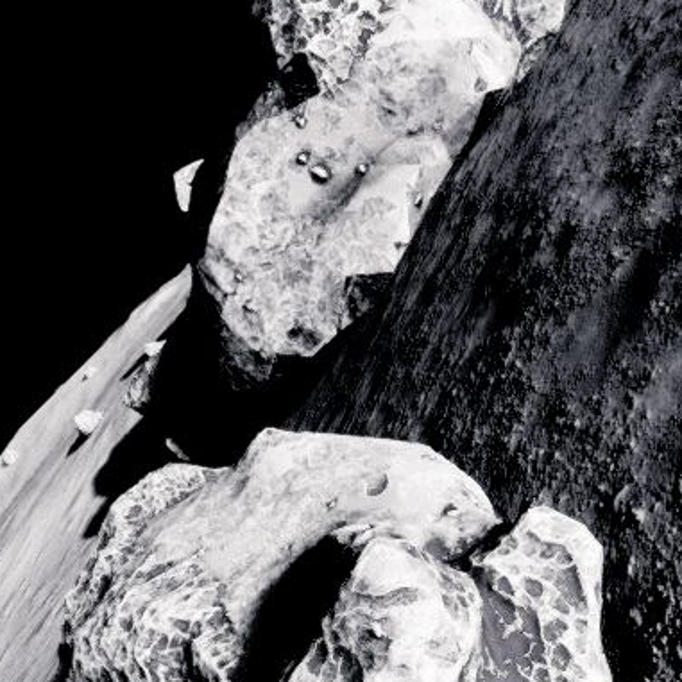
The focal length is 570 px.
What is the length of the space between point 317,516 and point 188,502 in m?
2.33

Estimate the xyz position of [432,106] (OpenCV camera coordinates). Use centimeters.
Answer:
(218, -556, 1385)

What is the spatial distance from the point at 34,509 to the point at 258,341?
37.9 m

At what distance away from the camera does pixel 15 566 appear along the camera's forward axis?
38039 mm

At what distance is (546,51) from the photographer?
16110 millimetres

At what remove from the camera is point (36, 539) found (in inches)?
1510

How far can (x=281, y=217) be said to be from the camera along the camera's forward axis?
15003mm

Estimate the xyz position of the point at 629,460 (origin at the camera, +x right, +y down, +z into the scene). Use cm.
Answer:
(216, 90, 423)

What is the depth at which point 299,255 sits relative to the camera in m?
15.1

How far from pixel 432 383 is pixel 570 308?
2774mm

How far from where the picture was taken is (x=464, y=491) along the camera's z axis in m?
4.48

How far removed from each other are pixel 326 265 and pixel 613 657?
475 inches

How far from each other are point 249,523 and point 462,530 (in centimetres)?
219

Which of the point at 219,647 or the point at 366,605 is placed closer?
the point at 366,605

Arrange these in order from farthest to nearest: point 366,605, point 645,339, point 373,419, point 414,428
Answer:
point 373,419 > point 414,428 > point 645,339 > point 366,605

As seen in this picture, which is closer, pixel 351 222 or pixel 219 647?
pixel 219 647

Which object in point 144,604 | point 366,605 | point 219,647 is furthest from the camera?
point 144,604

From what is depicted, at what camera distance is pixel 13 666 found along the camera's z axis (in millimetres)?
26650

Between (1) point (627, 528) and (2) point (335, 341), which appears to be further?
(2) point (335, 341)

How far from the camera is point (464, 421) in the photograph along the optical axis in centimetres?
705

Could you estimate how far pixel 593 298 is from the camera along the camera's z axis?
622 cm

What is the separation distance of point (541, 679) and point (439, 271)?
34.1 ft

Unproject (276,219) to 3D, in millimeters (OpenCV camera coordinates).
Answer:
(-1663, -3126, 14987)
